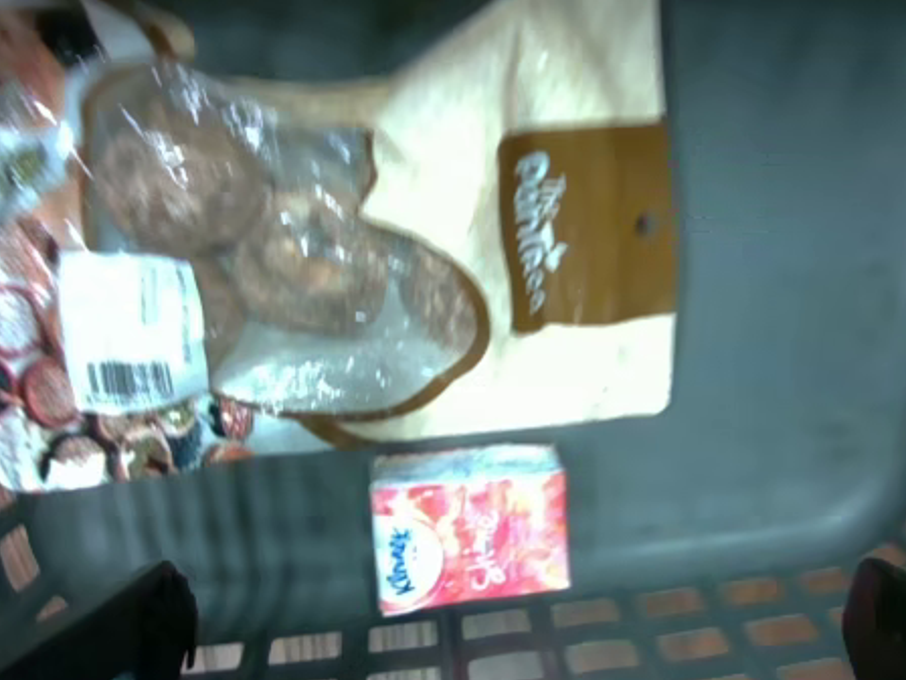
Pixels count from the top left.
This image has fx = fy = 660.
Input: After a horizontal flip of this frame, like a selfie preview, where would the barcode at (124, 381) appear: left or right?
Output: Right
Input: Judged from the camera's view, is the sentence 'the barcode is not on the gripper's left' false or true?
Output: False
